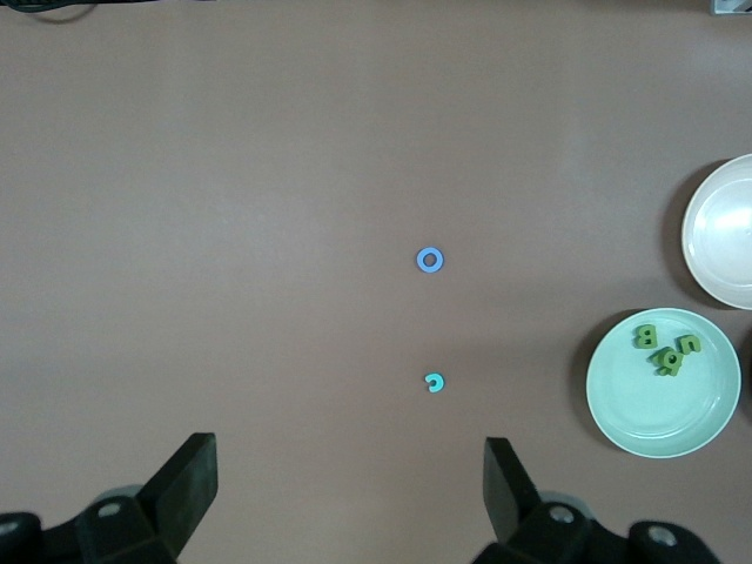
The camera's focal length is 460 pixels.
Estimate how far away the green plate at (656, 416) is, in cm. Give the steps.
Actual size ≈ 19.6 cm
Edge pixels: (663, 308), (663, 457)
Size in pixels = 457 - 308 = 149 px
Depth = focal length * actual size / size in pixels = 460 * 19.6 / 149 = 60.5 cm
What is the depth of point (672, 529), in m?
0.097
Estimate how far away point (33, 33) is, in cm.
58.4
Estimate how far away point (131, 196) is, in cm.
59.6
